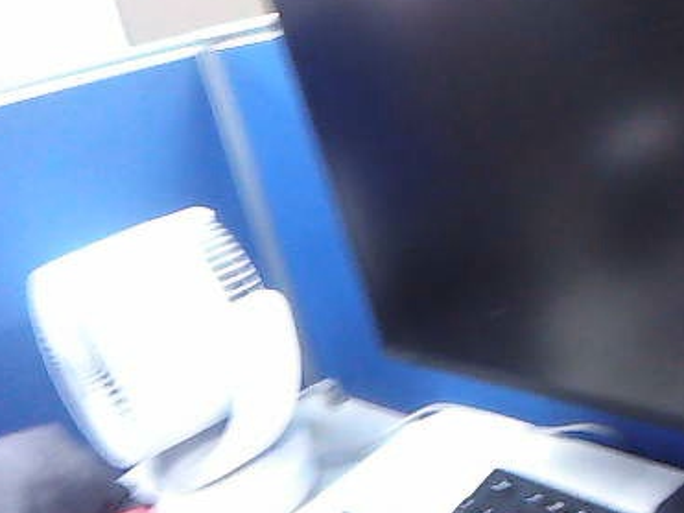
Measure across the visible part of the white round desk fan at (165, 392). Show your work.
Real size ≈ 22.0 cm
Opposite edges: (86, 435), (294, 323)
Size in pixels = √((294 - 86)² + (435 - 323)²) = 236 px
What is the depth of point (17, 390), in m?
0.819
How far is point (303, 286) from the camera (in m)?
1.001
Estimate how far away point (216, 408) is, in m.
0.746
